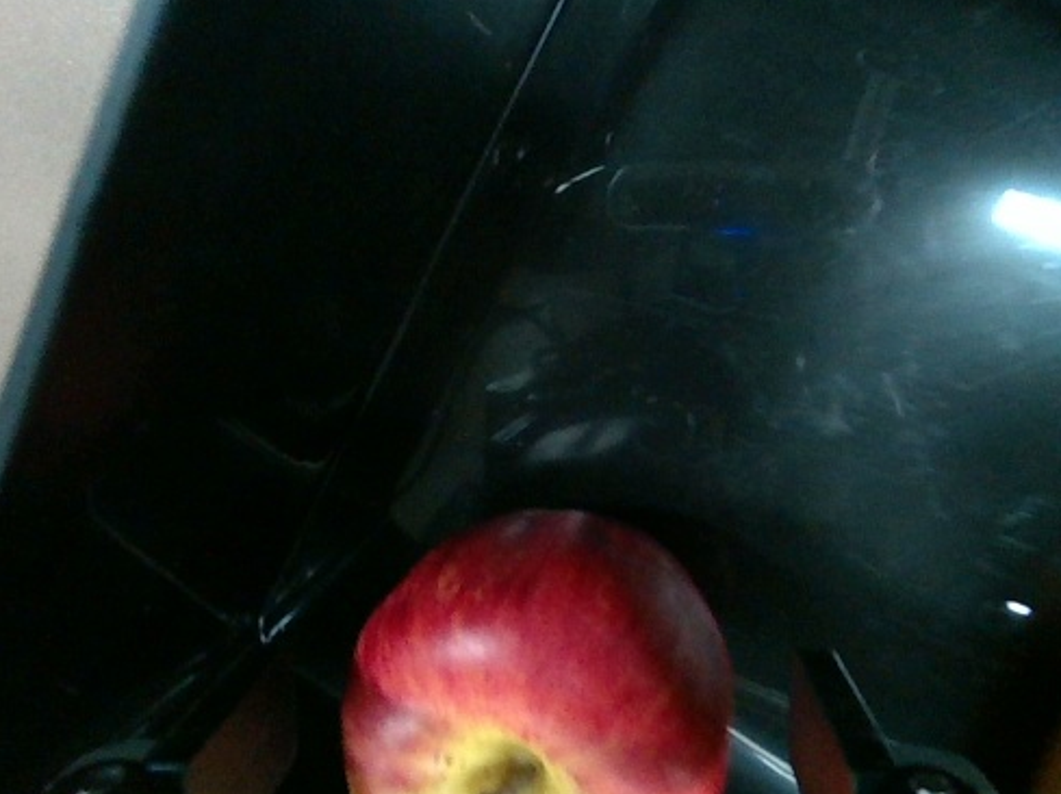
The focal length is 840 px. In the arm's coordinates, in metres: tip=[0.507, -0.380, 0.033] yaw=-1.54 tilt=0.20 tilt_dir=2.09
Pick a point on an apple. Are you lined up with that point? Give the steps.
Apple: pixel (539, 697)
Spot straight below the gripper: (542, 693)
Offset right in the picture ≈ 0.008 m
Offset up in the picture ≈ 0.017 m
Picture right, in the arm's axes = (cos(yaw), sin(yaw)) = (cos(-1.54), sin(-1.54)) = (0.031, -1.000)
Picture up, in the arm's axes = (-sin(yaw), cos(yaw)) = (1.000, 0.031)
Move = offset right · picture right + offset up · picture up = 0.008 · (0.031, -1.000) + 0.017 · (1.000, 0.031) = (0.017, -0.007) m
Goal = tip + move = (0.507, -0.380) + (0.017, -0.007) = (0.524, -0.387) m
Distance to move = √(0.017² + (-0.007)²) = 0.018 m
Lined up (within 0.02 m)? 0.018 < 0.02, so yes
